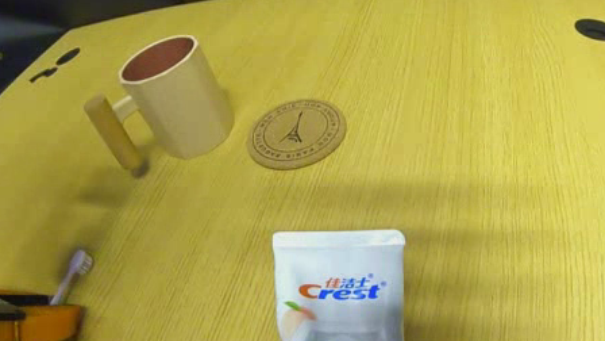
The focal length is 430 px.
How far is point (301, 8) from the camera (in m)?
0.57
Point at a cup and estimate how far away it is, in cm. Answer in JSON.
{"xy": [168, 79], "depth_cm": 33.8}
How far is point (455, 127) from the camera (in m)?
0.37
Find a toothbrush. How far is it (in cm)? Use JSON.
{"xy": [77, 259], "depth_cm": 33.1}
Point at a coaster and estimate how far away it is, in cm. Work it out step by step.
Location: (300, 130)
Opposite edges: (249, 150), (344, 118)
Apparent size = √((344 - 249)² + (150 - 118)²) = 100 px
True size ≈ 9.4 cm
Depth = focal length × true size / apparent size = 430 × 9.4 / 100 = 40.4 cm
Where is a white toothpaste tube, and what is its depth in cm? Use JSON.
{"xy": [335, 268], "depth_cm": 13.7}
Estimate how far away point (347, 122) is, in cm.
40.2
